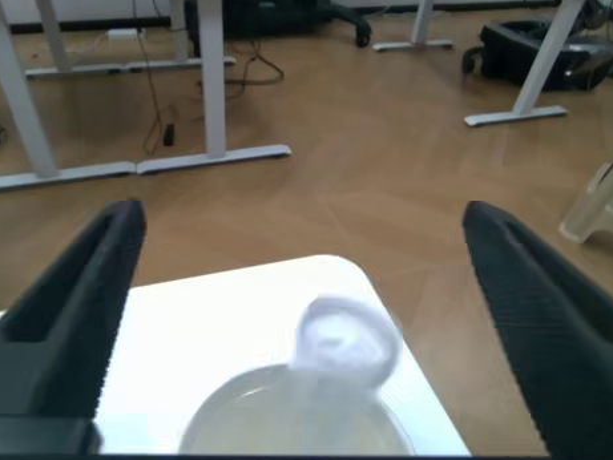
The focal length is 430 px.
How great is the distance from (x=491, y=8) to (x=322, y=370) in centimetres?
413.8

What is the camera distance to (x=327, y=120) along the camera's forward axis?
196.6 cm

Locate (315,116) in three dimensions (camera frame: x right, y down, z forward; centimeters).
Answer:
(3.8, -51.7, 197.8)

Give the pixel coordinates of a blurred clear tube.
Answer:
(349, 341)

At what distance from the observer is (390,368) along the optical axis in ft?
0.54

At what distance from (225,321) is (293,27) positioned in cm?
276.8

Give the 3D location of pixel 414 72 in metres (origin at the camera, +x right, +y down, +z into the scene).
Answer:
(0.593, -0.876, 2.451)

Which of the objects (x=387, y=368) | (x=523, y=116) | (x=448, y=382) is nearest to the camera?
(x=387, y=368)

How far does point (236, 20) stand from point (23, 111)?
63.39 inches

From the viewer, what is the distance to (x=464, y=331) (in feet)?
3.86

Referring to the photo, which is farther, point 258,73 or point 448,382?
point 258,73

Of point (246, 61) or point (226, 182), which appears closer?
point (226, 182)

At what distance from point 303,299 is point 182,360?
0.293 ft

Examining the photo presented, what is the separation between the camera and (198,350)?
0.26m

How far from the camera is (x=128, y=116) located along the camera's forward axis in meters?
1.84

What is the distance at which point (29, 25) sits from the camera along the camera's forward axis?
98.90 inches

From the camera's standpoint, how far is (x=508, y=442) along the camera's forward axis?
965mm

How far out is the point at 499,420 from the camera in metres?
1.00
